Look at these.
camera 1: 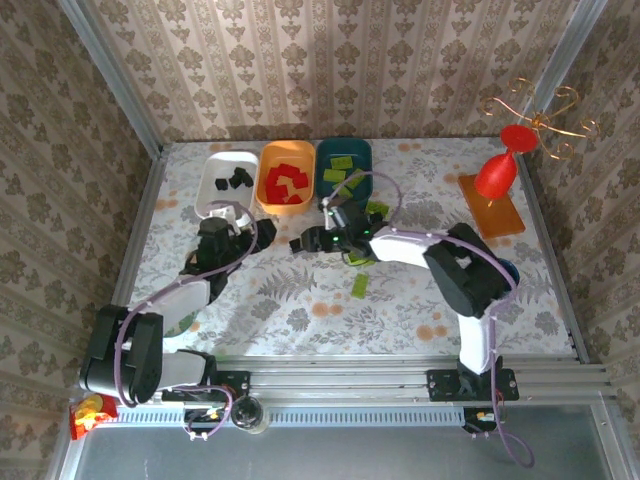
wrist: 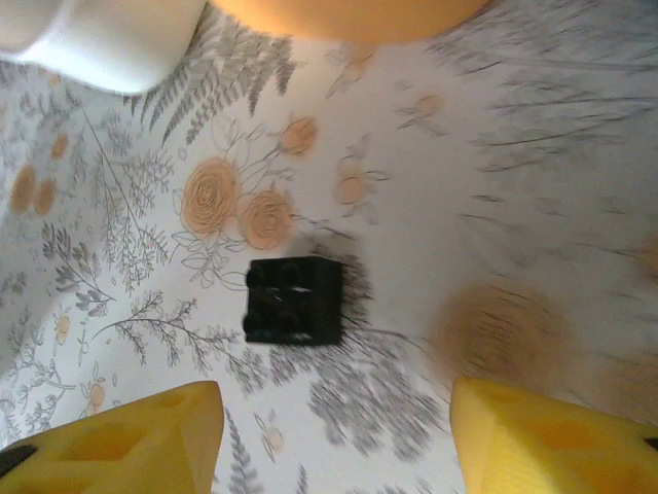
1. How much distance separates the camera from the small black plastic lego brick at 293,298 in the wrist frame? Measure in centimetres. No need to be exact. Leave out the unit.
14
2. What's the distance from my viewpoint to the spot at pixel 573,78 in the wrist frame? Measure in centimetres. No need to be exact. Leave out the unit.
12
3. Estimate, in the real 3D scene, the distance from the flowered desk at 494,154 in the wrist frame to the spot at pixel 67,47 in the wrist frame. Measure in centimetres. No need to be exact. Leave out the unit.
19
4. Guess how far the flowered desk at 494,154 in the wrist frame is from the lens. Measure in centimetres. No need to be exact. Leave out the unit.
13
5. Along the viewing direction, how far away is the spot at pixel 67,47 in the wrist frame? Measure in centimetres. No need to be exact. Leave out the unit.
18
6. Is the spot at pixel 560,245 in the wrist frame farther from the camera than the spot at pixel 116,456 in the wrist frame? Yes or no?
yes
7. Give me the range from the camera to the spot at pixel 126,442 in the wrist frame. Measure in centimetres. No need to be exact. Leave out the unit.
7
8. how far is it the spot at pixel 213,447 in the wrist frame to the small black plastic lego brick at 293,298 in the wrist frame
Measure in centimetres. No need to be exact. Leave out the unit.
6
